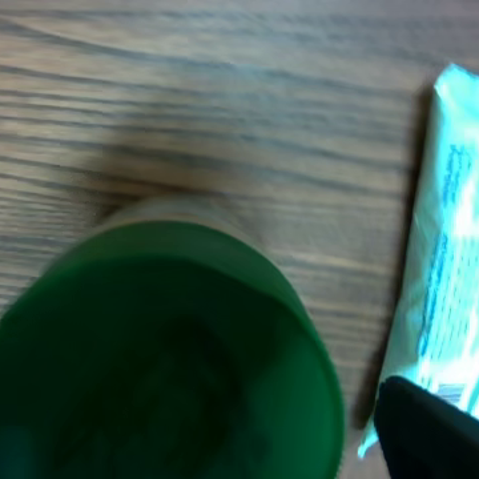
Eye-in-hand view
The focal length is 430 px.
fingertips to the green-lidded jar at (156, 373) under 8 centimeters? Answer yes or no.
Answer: Yes.
